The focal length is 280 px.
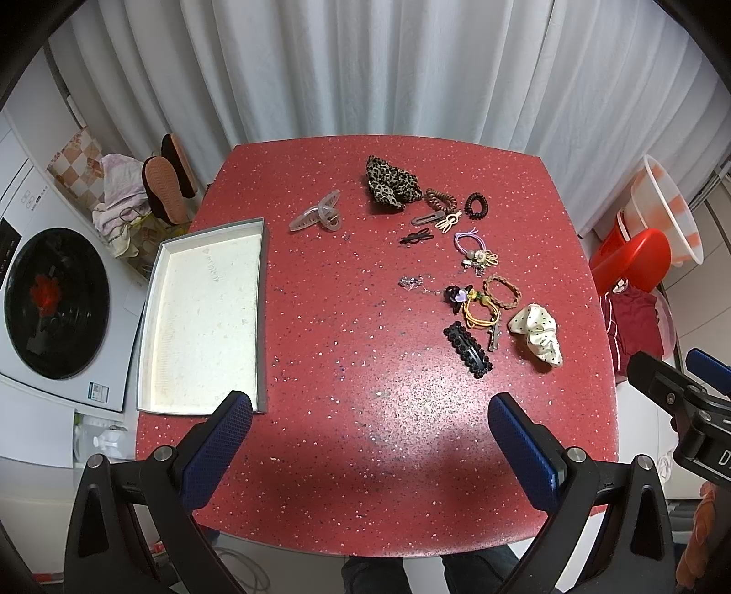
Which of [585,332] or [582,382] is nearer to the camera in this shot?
[582,382]

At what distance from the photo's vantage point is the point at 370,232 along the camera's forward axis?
42.6 centimetres

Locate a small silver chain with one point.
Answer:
(414, 282)

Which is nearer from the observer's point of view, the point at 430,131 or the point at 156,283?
the point at 156,283

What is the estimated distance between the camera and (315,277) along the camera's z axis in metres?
0.40

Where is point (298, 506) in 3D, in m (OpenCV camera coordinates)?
(-0.085, 0.234, 0.276)

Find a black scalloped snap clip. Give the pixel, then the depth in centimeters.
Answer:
(467, 348), 34.6 centimeters

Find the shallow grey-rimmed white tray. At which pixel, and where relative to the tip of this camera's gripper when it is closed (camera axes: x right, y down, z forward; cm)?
[257,320], offset (-14.1, -2.5, 21.0)

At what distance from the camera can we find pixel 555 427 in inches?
11.94

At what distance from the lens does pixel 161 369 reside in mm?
337

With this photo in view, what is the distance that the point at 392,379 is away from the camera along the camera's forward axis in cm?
33.8

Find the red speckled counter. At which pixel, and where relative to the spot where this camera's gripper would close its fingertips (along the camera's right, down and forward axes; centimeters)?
(366, 389), offset (-0.3, 5.8, 20.4)

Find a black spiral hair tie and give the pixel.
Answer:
(476, 206)

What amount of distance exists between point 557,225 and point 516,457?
532 millimetres

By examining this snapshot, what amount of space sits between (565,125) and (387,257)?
30.26 inches

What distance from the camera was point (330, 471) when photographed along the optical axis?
0.29 meters

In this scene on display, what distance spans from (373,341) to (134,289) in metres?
1.14

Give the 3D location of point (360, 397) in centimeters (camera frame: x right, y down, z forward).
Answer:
(-1.0, 10.2, 33.0)

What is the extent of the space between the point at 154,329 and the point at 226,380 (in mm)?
171

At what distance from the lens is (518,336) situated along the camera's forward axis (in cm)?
35.6

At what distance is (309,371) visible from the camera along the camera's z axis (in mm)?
344

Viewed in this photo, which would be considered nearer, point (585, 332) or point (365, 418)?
point (365, 418)

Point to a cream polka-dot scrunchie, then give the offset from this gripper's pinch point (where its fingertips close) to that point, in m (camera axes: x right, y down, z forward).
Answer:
(538, 332), offset (0.214, -0.010, 0.178)
